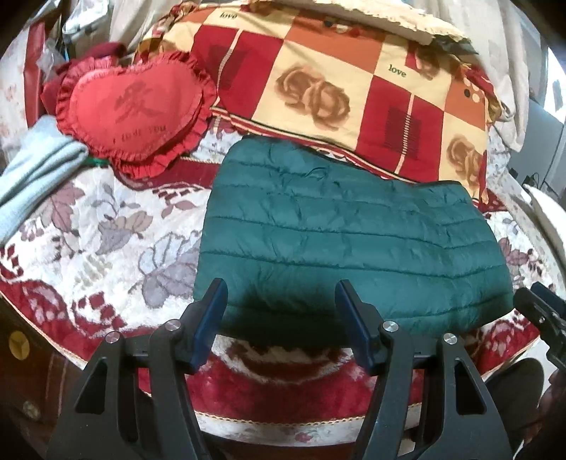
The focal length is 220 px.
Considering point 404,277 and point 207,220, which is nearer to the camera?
point 404,277

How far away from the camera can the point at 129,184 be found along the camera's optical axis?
0.413 meters

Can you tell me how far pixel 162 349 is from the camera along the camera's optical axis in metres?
0.061

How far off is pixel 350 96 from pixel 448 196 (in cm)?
36.5

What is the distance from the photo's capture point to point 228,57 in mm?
440

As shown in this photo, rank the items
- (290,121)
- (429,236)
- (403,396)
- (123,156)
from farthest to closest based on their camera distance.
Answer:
1. (290,121)
2. (123,156)
3. (429,236)
4. (403,396)

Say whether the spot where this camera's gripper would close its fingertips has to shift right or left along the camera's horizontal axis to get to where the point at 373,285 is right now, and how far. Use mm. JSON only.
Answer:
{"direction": "right", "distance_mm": 85}

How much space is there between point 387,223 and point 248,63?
0.535 meters

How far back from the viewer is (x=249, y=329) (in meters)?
0.184

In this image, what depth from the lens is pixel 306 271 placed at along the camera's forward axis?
0.634ft

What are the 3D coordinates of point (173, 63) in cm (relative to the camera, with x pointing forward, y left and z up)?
(41.6, 29.7, 46.8)

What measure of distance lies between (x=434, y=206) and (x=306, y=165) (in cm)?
21.6

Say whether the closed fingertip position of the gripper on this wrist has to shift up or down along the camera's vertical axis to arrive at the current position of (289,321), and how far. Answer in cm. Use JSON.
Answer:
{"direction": "down", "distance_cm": 4.4}

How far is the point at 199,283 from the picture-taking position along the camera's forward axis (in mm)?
191

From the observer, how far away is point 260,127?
0.496 metres

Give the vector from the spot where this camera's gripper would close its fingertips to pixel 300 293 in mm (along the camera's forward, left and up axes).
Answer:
(54, -18, -18)

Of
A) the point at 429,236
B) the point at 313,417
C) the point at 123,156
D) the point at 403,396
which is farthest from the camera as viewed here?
the point at 123,156

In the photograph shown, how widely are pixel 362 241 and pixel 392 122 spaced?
480 mm

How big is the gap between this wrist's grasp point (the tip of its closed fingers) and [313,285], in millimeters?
65

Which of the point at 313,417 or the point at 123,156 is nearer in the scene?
the point at 313,417

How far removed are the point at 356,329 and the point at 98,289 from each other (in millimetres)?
339

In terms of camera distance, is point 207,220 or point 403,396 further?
point 207,220

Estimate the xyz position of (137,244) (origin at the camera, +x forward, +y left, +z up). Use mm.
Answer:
(299, 231, -20)

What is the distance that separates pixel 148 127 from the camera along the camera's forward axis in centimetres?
40.1

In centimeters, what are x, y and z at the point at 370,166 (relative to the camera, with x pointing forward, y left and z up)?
(51.7, -23.6, 17.1)

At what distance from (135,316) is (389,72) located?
2.547ft

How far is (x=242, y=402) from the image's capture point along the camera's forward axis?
6.89 inches
